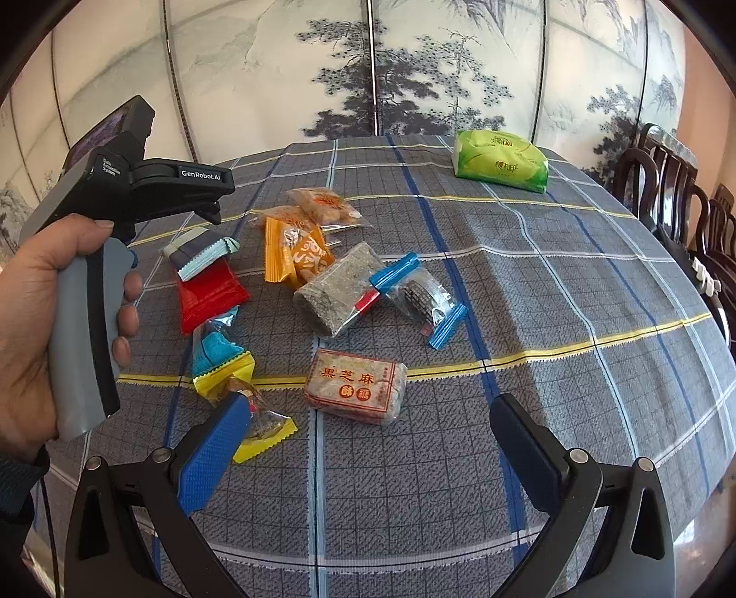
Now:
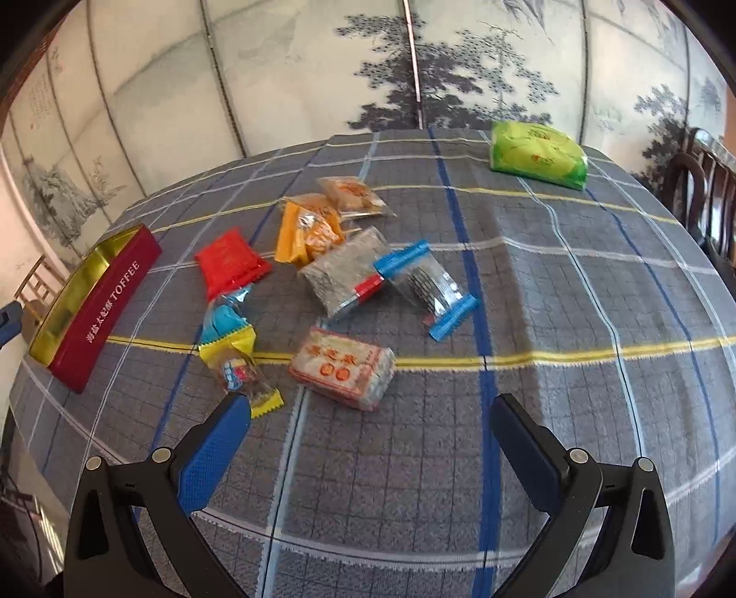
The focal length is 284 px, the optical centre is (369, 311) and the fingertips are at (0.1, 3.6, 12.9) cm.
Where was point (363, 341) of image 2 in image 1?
[373, 358]
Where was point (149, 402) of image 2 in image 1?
[141, 444]
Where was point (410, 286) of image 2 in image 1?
[406, 300]
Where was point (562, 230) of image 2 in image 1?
[531, 233]
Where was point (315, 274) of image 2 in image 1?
[313, 294]
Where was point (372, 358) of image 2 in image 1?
[389, 374]
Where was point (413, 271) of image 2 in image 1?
[409, 284]
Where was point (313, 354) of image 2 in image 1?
[327, 377]
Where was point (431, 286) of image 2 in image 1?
[428, 298]
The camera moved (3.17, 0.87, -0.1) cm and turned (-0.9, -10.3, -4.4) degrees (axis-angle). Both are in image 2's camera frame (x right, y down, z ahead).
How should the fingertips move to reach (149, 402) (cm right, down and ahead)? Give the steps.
In image 1: (141, 444)
Lens distortion: too large to triangulate
Depth by eye ≈ 16.4 cm
Right of the camera ≈ -17.2 cm
Down from the camera ≈ 7.1 cm
Offset = (right, down, depth) − fingertips = (-17.2, 7.1, 16.4) − (0.1, 3.6, 12.9) = (-17.3, 3.5, 3.5) cm
Would the fingertips close on that exact spot? no
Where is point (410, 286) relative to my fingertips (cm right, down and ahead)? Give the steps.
In image 1: (406, 300)
Lens distortion: small
With the camera's turn undone = (406, 300) rotated by (0.9, 10.3, 4.4) degrees = (461, 300)
Shift in x = 461 − 410 = 51 px
Pixels from centre = 461 − 369 = 92 px
Depth = (focal length × move right − pixels from centre × move ahead) ÷ shift = (284 × 3.17 − 92 × (-0.1)) ÷ 51 = (900.28 − (-9.2)) ÷ 51 = 909.48 ÷ 51 = 17.8 cm
Right of the camera = (x − centre x) × depth ÷ focal length = (410 − 369) × 17.8 ÷ 284 = 2.6 cm
Down from the camera = (y − centre y) × depth ÷ focal length = (286 − 311) × 17.8 ÷ 284 = -1.6 cm
Offset = (right, down, depth) − fingertips = (2.6, -1.6, 17.8) − (0.1, 3.6, 12.9) = (2.5, -5.2, 4.9) cm
Would the fingertips close on that exact spot? no
